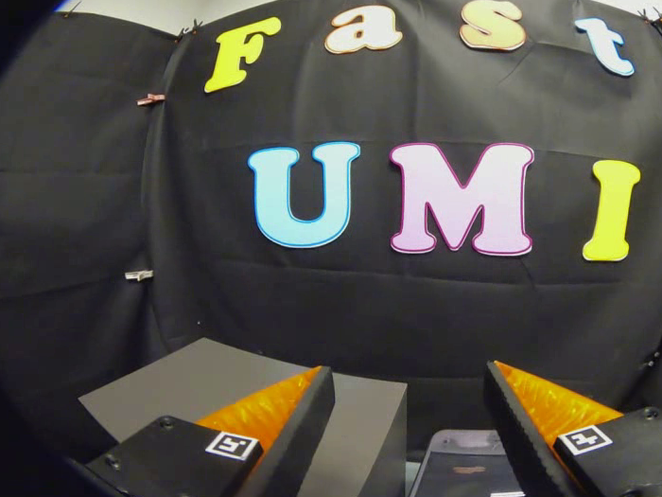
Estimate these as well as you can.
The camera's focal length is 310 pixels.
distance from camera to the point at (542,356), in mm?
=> 680 mm
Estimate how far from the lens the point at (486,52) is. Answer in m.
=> 0.566 m
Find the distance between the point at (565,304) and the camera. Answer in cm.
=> 63.4 cm
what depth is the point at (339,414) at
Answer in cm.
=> 33.8 cm
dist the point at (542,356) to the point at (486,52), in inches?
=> 40.0 in
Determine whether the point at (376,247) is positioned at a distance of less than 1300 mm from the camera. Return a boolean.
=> true
